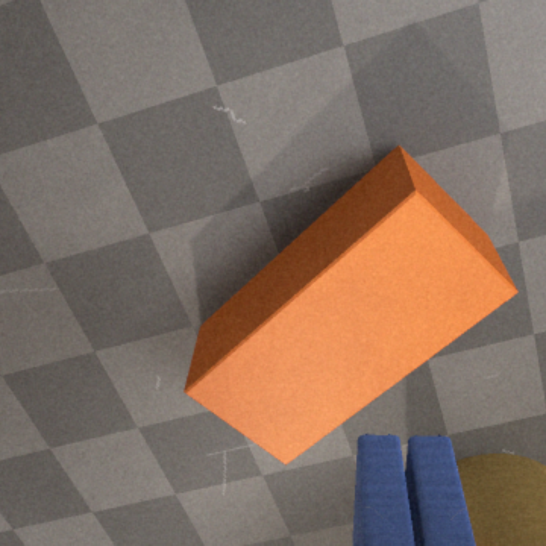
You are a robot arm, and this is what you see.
From the lens, point (511, 32) is about 141 mm away.
The depth of the block is 142 mm.
Only counting the approach direction, point (545, 299) is forward of the fingertip plane by 91 mm.
With respect to the fingers, point (545, 299) is located on the right.
